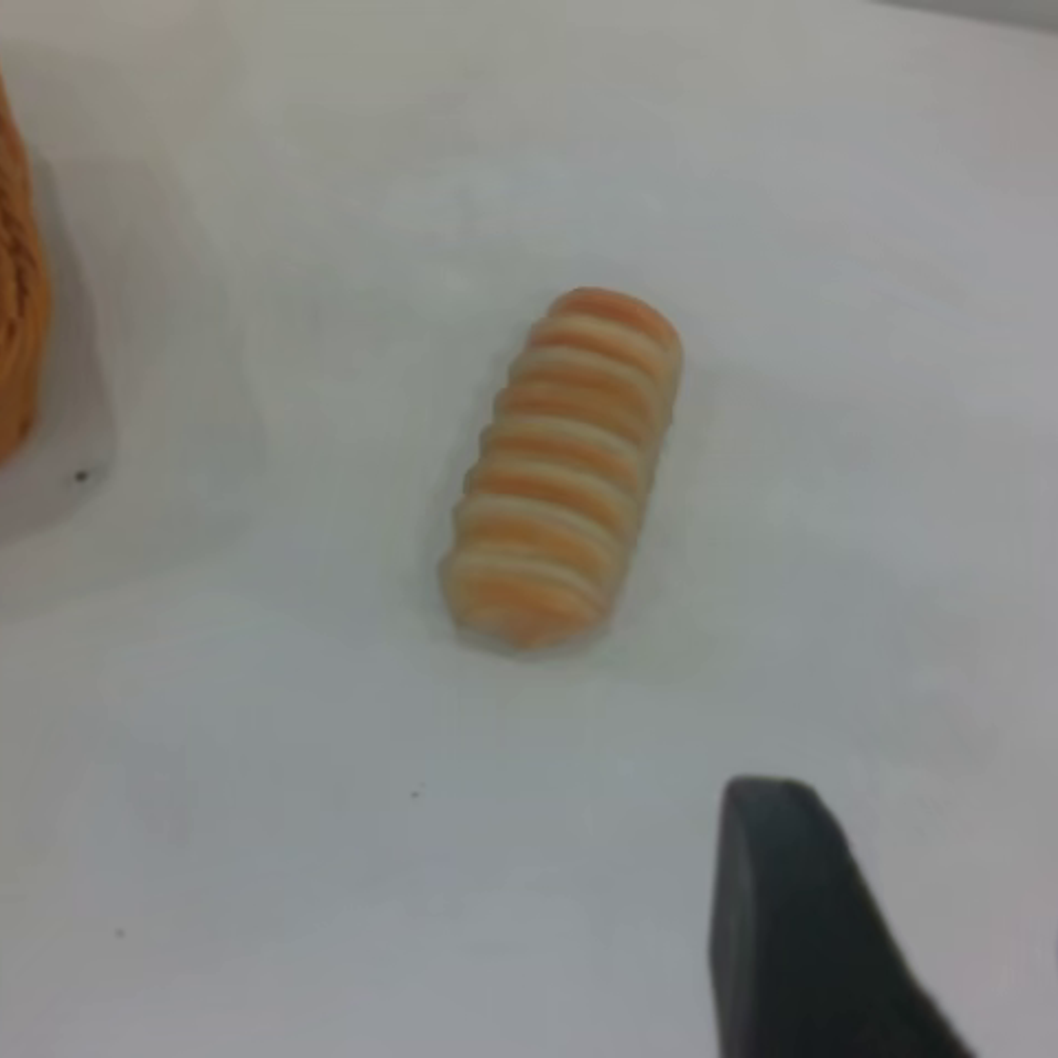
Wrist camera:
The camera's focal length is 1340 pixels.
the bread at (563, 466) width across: 2.5 inches
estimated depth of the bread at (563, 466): 18.4 inches
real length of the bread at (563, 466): 5.5 inches
